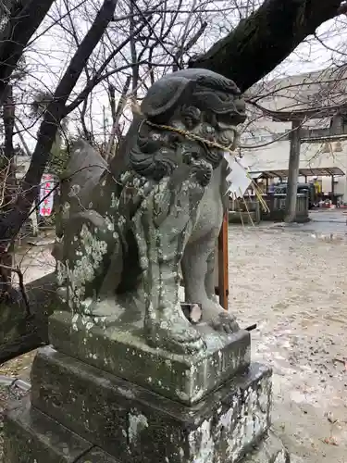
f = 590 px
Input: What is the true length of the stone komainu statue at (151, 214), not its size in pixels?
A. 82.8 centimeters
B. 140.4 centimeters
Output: A. 82.8 centimeters
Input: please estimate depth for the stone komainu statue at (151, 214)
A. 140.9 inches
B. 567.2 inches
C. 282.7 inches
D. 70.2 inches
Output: D. 70.2 inches
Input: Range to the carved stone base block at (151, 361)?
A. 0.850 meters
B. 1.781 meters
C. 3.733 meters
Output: B. 1.781 meters
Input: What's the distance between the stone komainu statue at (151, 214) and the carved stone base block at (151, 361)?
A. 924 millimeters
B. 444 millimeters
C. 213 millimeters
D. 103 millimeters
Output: B. 444 millimeters
